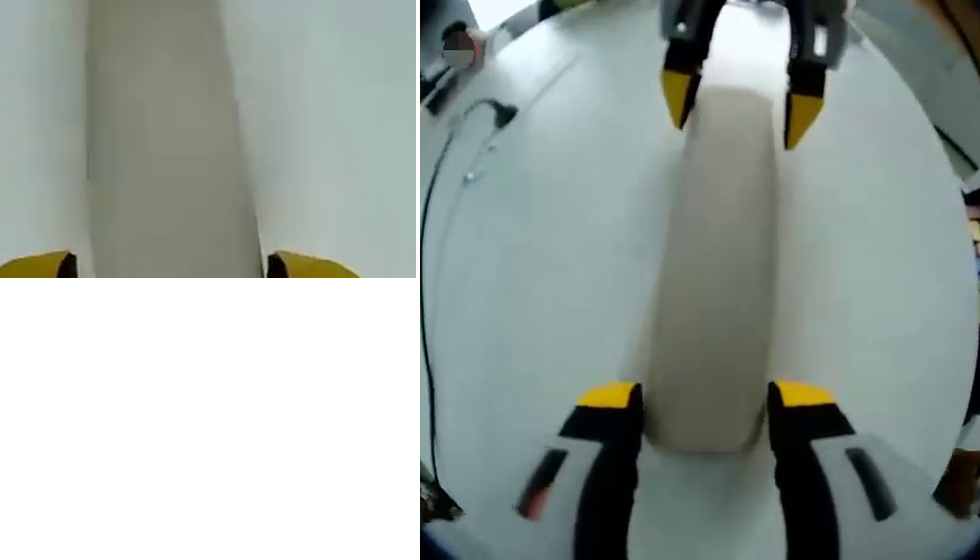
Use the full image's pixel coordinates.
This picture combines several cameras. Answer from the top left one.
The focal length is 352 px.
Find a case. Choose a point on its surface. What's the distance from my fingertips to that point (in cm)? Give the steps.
Where the fingertips would meet: pixel (202, 243), depth ≈ 12.8 cm
Case: pixel (158, 135), depth ≈ 11.3 cm
Ahead = object depth − fingertip depth = 11.3 − 12.8 = -1.5 cm
Right of the fingertips ≈ -1.6 cm
Down from the fingertips ≈ -4.4 cm
Straight-line distance = √(ahead² + right² + down²) = √((-1.5)² + (-1.6)² + (-4.4)²) = 4.9 cm
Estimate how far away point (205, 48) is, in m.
0.128
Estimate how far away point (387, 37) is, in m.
0.168
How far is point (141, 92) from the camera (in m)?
0.120
